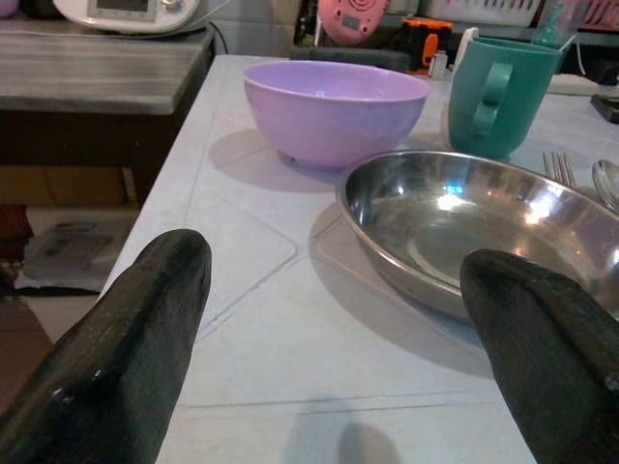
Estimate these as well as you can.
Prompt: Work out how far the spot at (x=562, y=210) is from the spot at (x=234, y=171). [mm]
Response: 224 millimetres

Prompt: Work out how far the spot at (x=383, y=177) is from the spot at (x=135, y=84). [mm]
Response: 376 millimetres

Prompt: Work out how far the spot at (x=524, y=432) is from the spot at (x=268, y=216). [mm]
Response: 193 millimetres

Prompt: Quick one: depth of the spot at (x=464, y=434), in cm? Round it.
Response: 14 centimetres

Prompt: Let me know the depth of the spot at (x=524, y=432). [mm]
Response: 75 millimetres

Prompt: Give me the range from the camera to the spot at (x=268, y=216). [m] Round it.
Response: 0.25 metres

